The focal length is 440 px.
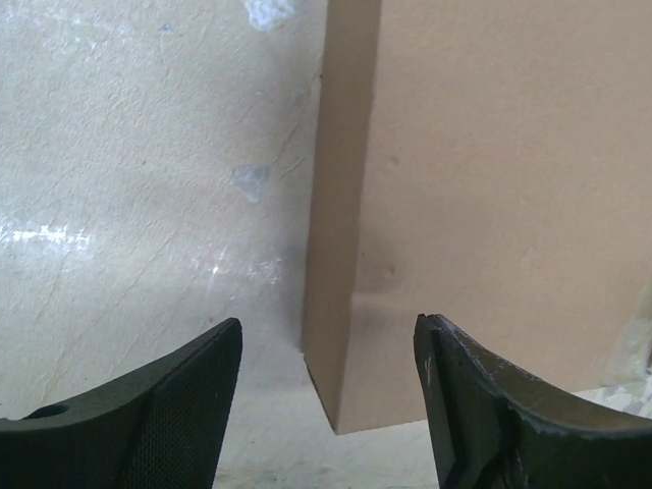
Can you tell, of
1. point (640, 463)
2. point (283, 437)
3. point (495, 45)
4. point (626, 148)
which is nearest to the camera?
point (640, 463)

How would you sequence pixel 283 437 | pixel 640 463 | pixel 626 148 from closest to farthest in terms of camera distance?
pixel 640 463 → pixel 626 148 → pixel 283 437

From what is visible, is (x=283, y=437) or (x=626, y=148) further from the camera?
(x=283, y=437)

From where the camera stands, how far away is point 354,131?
0.155 m

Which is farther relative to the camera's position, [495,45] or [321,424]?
[321,424]

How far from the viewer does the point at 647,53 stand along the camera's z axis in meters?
0.161

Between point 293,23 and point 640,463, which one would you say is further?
point 293,23

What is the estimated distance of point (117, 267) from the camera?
0.642 feet

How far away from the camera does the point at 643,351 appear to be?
0.721 feet

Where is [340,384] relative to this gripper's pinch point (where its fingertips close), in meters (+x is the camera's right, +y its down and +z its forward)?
(0.002, 0.030, 0.024)

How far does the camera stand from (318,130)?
0.650 ft

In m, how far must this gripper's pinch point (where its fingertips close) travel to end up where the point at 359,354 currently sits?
0.028

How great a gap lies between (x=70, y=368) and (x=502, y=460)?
0.196 metres

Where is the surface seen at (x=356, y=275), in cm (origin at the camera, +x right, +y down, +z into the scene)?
(1.1, 1.1, 15.8)

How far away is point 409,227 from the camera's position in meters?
0.156

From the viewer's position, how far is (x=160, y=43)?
0.171 m

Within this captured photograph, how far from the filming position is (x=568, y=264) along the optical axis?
0.184m

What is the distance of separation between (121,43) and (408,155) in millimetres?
115

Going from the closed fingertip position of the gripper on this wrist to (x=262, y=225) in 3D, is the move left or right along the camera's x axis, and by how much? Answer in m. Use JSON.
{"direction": "left", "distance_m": 0.033}

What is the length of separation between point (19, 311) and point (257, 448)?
5.46 inches

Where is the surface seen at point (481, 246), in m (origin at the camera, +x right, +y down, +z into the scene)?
(0.061, 0.001, 0.167)

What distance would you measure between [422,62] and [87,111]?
0.415 ft

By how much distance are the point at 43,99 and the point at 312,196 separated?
0.359 feet

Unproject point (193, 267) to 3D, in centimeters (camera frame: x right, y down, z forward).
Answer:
(-6.0, 1.0, 20.5)

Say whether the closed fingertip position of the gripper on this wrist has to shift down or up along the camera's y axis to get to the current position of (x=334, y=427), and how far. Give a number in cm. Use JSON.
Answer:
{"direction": "down", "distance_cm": 5.0}

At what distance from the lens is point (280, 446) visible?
0.835 ft

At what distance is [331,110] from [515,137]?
0.073m
